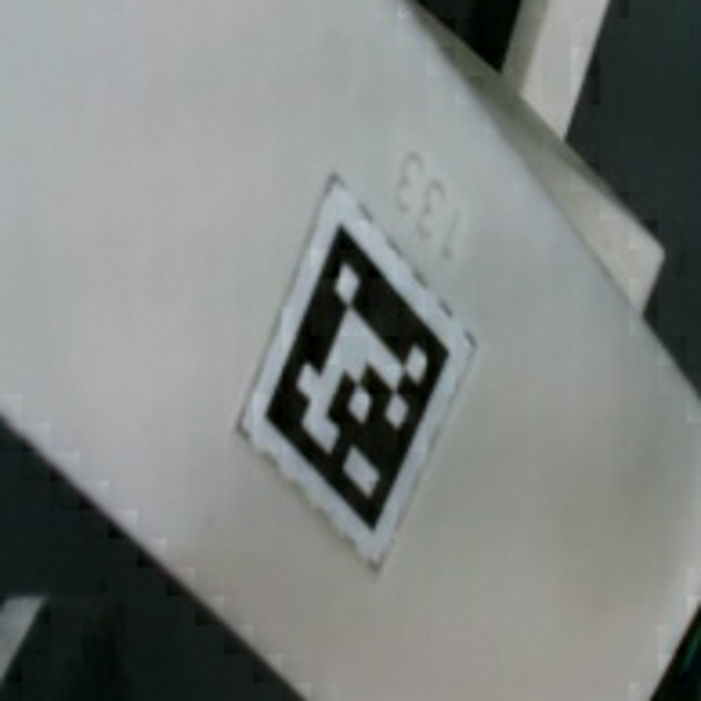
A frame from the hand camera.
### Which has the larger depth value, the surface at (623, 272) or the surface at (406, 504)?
The surface at (623, 272) lies farther out.

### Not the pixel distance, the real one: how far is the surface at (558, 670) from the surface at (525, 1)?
Somewhere around 0.175 metres.

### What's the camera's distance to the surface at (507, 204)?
I'd say 0.079 metres.

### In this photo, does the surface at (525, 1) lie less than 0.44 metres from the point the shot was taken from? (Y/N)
Y

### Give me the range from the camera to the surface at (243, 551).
0.087 metres or so.

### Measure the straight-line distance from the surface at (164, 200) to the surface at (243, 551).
It's about 0.031 metres.

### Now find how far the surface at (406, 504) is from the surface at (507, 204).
0.029 metres or so.

